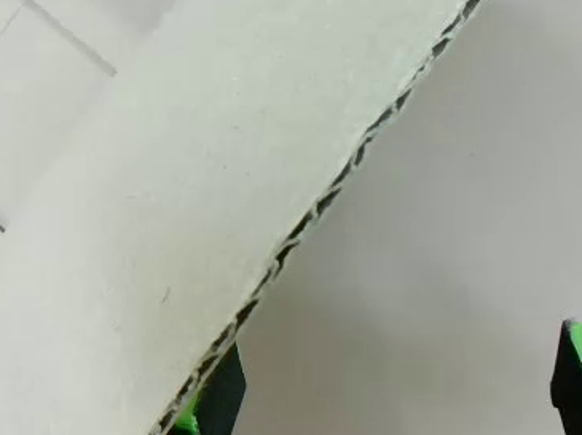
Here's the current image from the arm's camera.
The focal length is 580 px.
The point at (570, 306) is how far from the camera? Approximately 24.9 centimetres
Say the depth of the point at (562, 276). Approximately 25.1 centimetres
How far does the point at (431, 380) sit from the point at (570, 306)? Approximately 7.5 centimetres
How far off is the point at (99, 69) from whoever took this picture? Approximately 26.4 centimetres
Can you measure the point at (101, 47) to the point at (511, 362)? Approximately 24.5 centimetres
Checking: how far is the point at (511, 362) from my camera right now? Approximately 24.8 centimetres
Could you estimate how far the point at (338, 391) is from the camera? Approximately 25.0 centimetres
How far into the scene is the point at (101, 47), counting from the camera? Approximately 26.5 centimetres
